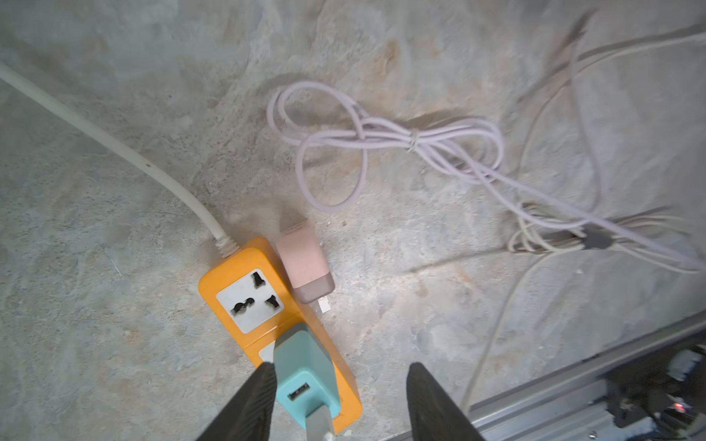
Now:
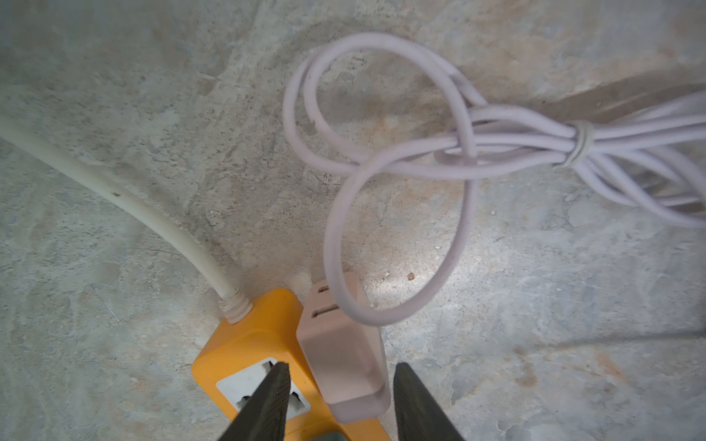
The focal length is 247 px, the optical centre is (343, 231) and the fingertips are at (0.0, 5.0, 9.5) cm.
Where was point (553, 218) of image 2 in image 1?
[417, 183]
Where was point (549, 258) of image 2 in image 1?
[419, 207]
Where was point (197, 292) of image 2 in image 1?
[194, 245]
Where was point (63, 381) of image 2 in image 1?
[52, 344]
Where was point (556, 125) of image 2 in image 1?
[401, 128]
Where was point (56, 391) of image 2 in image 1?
[41, 357]
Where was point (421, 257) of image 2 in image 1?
[349, 210]
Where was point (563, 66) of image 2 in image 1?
[406, 104]
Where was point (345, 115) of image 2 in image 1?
[299, 122]
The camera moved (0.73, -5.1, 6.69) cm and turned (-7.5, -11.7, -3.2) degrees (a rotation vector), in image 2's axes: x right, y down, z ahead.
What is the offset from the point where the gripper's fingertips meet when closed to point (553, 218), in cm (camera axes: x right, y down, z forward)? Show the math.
Match in image 1: (417, 183)
Lens distortion: small
Without the rotation = (417, 183) rotated by (7.5, 11.7, 3.2) degrees = (484, 148)
Disparity in y = 148 - 218 = -70 px
Pixels from centre = 148 - 231 = -83 px
Depth = (focal length * move down - pixels from centre * move ahead) / disparity = (247 * (-5.1) - (-83) * 6.69) / (-70) = (-1259.7 - (-555.27)) / (-70) = -704.43 / (-70) = 10.1 cm
Right of the camera = (x - centre x) * depth / focal length = (553 - 343) * 10.1 / 247 = 8.6 cm
Down from the camera = (y - centre y) * depth / focal length = (218 - 231) * 10.1 / 247 = -0.5 cm
From the fingertips = (right, down, depth) - fingertips = (8.6, -0.5, 10.1) - (0.0, 5.0, 9.5) = (8.6, -5.5, 0.6) cm
Would closing now pinch that exact spot? no
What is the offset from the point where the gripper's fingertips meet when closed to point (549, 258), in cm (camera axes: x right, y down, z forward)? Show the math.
Match in image 1: (419, 207)
Lens distortion: small
Without the rotation = (419, 207) rotated by (7.5, 11.7, 3.2) degrees = (484, 176)
Disparity in y = 176 - 258 = -82 px
Pixels from centre = 176 - 231 = -55 px
Depth = (focal length * move down - pixels from centre * move ahead) / disparity = (247 * (-5.1) - (-55) * 6.69) / (-82) = (-1259.7 - (-367.95)) / (-82) = -891.75 / (-82) = 10.9 cm
Right of the camera = (x - centre x) * depth / focal length = (549 - 343) * 10.9 / 247 = 9.1 cm
Down from the camera = (y - centre y) * depth / focal length = (258 - 231) * 10.9 / 247 = 1.2 cm
From the fingertips = (right, down, depth) - fingertips = (9.1, 1.2, 10.9) - (0.0, 5.0, 9.5) = (9.1, -3.8, 1.4) cm
Would closing now pinch that exact spot? no
